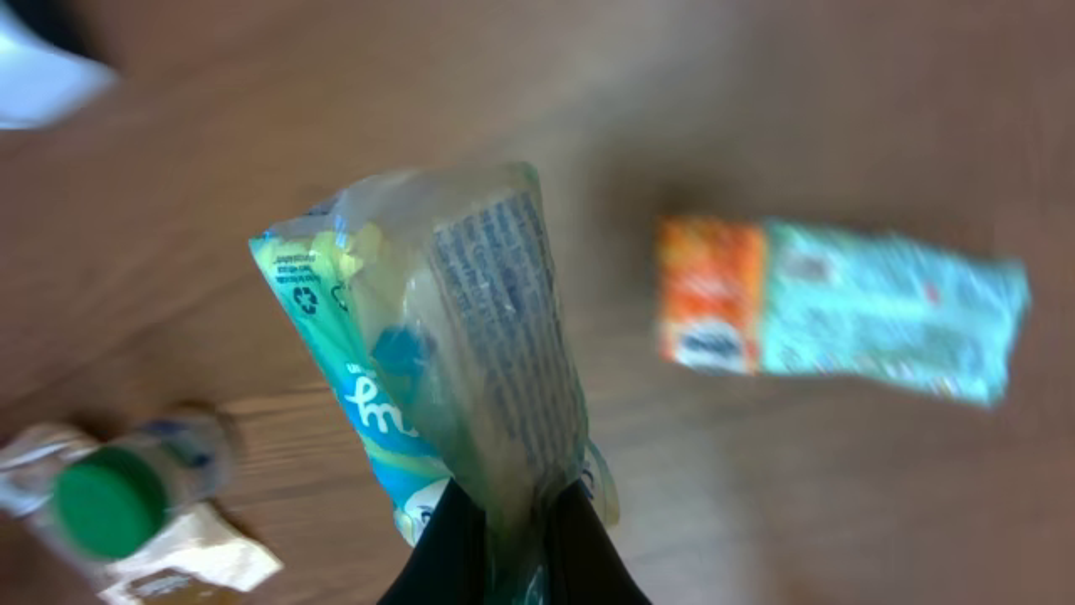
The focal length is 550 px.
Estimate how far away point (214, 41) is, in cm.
31.7
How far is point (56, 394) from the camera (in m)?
0.412
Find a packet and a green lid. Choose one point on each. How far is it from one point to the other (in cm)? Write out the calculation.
Packet: pixel (797, 299), depth ≈ 26.7 cm
Green lid: pixel (110, 496), depth ≈ 31.3 cm
Difference in the image plane ≈ 39.1 cm
Depth difference = 31.3 − 26.7 = 4.6 cm
Total distance = √(difference in the image plane² + depth difference²) = √(39.1² + 4.6²) = 39.4 cm
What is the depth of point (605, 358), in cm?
32.3
